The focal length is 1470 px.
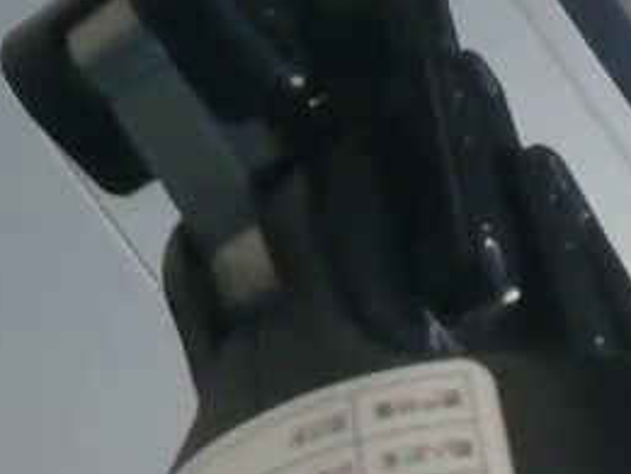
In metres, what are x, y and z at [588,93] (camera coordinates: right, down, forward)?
(0.250, -0.133, 1.399)

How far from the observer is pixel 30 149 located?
125.2 centimetres

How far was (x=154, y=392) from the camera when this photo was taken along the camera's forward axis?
1.321 meters

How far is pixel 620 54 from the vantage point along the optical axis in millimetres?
1475

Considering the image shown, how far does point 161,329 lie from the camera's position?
51.57 inches

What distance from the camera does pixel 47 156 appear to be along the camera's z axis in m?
1.256

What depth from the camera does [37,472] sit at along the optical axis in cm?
131.2

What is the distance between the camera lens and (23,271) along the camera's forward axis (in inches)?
50.18

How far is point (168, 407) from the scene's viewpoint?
1326mm

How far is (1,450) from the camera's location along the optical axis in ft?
4.272

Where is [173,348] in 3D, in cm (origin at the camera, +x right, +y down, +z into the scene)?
(-12.6, 10.0, 131.6)
